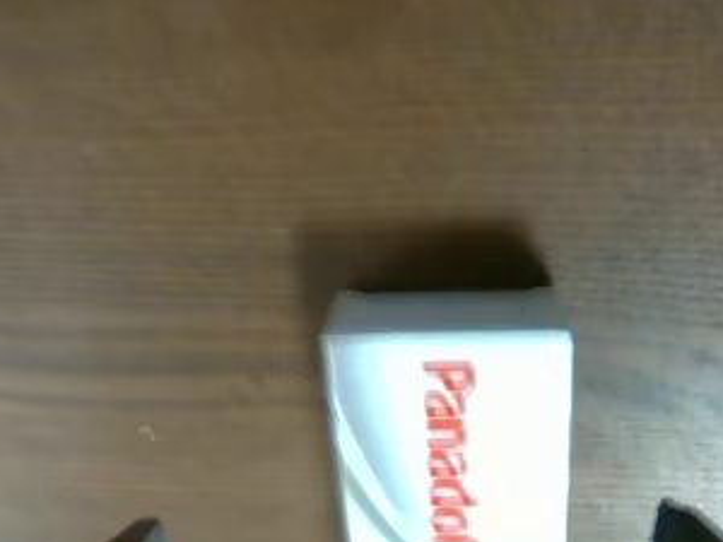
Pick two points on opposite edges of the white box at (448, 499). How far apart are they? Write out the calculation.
Real span ≈ 4.9 cm
Endpoints: (343, 499), (565, 499)
Apparent span = 565 - 343 = 222 px
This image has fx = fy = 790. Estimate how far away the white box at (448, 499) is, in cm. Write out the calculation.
Distance from the camera = focal length * real span / apparent span = 790 * 4.9 / 222 = 17.4 cm
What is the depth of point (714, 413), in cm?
18.6
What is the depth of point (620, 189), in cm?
16.9
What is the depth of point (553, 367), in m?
0.159
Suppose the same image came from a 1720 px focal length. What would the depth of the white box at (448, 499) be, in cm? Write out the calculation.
Distance from the camera = focal length * real span / apparent span = 1720 * 4.9 / 222 = 38.0 cm
